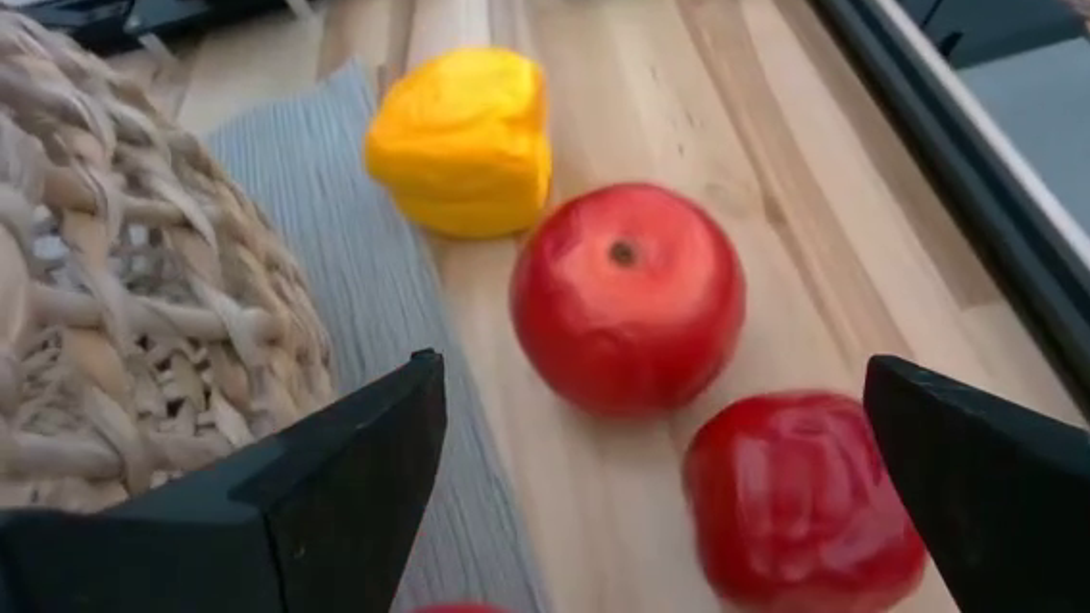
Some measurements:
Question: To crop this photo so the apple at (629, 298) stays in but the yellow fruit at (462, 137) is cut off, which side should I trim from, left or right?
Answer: left

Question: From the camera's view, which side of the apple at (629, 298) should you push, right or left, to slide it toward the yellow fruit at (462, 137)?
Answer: right

